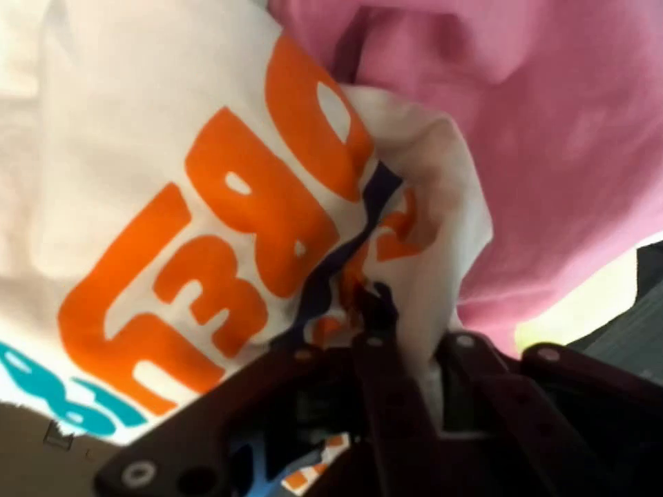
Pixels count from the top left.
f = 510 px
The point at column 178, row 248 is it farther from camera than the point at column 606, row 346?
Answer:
No.
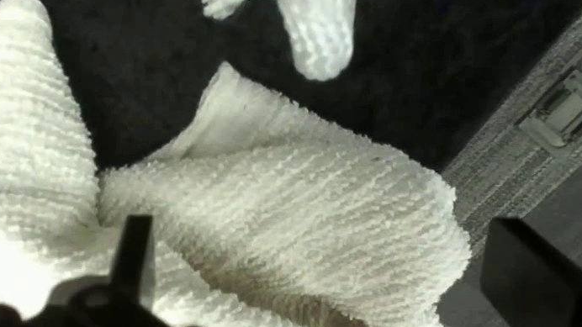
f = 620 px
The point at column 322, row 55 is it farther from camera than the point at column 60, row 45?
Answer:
No.
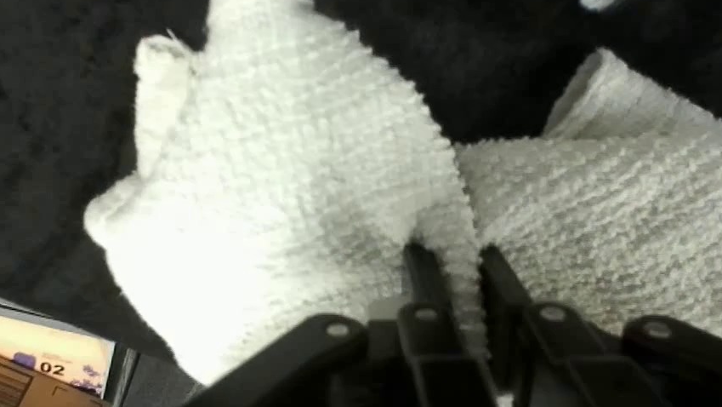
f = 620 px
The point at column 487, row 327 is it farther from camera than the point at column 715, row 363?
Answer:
Yes.
